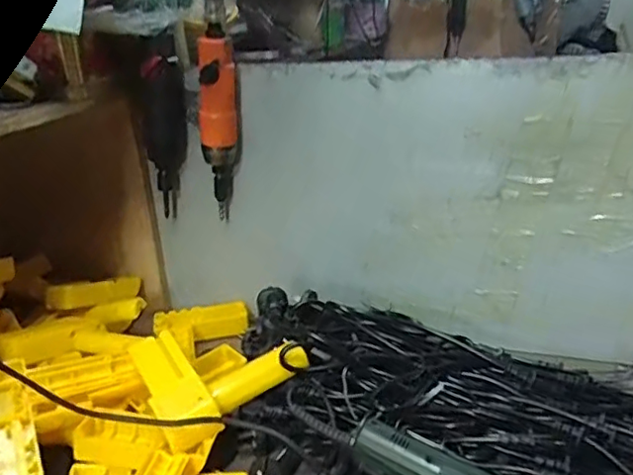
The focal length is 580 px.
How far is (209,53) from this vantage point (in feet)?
2.02

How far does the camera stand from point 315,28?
1274 millimetres

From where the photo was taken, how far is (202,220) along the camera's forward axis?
0.74 meters

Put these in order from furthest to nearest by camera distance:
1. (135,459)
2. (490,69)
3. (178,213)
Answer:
(178,213)
(490,69)
(135,459)

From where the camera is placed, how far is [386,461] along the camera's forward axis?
0.46m

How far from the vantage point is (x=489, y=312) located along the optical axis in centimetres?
67.8

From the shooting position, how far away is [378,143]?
65.9 cm

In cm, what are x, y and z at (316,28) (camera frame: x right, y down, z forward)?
(0.1, -45.4, 126.6)

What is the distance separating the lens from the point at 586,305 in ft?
2.11

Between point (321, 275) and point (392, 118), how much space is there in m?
0.21

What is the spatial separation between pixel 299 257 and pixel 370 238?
97mm

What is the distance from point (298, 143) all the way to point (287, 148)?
0.01 meters

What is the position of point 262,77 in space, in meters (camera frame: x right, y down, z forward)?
(-0.060, -0.176, 0.645)

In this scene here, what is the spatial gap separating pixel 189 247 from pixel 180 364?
0.843ft

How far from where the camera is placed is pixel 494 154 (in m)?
0.61

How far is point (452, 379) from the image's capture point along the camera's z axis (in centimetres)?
55.9

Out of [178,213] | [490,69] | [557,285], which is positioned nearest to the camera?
[490,69]

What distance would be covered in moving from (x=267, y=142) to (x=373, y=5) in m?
1.11

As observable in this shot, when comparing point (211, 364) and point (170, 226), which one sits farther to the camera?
point (170, 226)

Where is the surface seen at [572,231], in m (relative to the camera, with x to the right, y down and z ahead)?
(0.270, -0.007, 0.616)

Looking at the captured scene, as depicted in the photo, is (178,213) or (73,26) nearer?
(73,26)

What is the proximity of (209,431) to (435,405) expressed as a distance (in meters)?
0.20

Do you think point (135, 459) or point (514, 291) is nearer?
point (135, 459)
